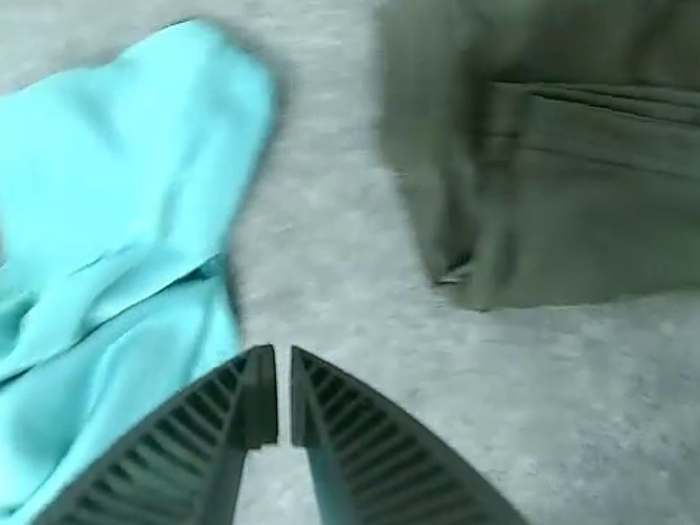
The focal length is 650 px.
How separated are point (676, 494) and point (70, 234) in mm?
233

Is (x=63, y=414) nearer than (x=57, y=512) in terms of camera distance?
No

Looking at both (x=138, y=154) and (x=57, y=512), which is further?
(x=138, y=154)

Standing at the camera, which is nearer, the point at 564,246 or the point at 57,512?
the point at 57,512

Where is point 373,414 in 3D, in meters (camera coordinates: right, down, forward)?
(0.004, 0.026, 0.110)

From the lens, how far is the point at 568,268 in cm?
22.4

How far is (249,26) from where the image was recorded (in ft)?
0.719

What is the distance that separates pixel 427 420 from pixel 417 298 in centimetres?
4.4

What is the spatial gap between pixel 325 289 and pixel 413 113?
0.069m

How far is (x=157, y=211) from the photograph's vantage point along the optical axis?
0.199 m

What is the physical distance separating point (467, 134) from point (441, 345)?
2.97 inches

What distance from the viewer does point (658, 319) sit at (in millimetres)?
240

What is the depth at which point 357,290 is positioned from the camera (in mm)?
235

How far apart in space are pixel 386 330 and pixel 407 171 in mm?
58

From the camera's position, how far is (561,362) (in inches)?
9.41

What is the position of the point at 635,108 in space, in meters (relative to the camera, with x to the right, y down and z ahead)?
(0.094, -0.051, 0.221)

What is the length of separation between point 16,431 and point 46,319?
1.33 inches

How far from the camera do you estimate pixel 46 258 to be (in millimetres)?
205

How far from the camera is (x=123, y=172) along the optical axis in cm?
19.9

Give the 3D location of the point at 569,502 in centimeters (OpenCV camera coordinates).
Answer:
(7.9, 8.6, 24.2)

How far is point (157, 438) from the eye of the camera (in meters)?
0.100
